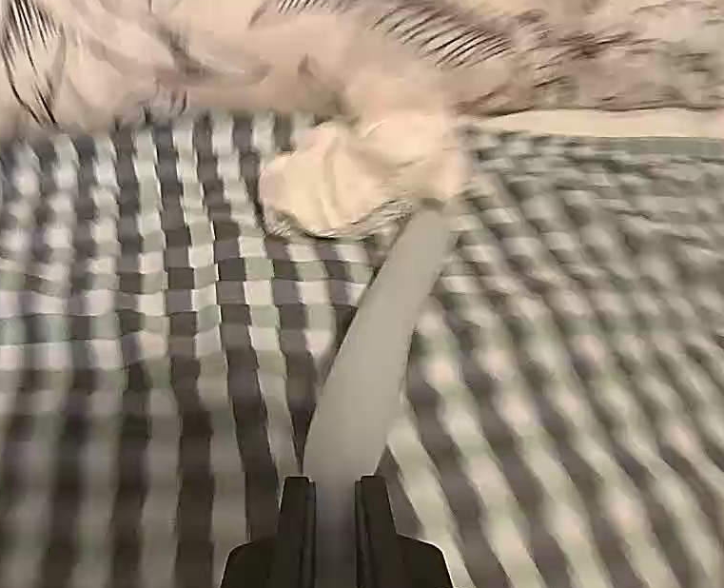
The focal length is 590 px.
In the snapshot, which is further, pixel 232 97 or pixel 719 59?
pixel 719 59

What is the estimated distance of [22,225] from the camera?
0.650 ft

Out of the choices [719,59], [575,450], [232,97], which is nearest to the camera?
[575,450]

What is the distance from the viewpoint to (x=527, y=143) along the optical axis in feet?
0.915

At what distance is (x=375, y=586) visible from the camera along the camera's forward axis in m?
0.079

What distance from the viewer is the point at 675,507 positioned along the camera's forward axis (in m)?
0.145

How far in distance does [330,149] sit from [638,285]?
131mm

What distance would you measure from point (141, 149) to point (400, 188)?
11.0cm

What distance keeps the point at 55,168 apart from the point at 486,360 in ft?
0.616

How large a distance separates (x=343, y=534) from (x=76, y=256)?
0.139 meters

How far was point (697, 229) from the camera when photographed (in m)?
0.246

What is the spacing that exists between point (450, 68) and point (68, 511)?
247 mm

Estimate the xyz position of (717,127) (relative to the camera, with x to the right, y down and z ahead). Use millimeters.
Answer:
(243, -118, 336)

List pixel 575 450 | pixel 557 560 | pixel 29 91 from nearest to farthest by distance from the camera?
1. pixel 557 560
2. pixel 575 450
3. pixel 29 91

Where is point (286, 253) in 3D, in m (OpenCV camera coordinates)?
(-0.026, -0.014, 0.203)

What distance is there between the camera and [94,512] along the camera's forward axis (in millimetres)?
130

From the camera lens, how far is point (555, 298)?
20.3cm

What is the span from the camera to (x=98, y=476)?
0.452ft

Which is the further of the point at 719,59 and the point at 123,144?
the point at 719,59

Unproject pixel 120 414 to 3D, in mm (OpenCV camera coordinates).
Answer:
(-68, 33, 152)

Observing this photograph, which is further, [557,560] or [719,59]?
[719,59]

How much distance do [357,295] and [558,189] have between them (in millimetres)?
120

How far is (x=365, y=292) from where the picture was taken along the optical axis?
192mm
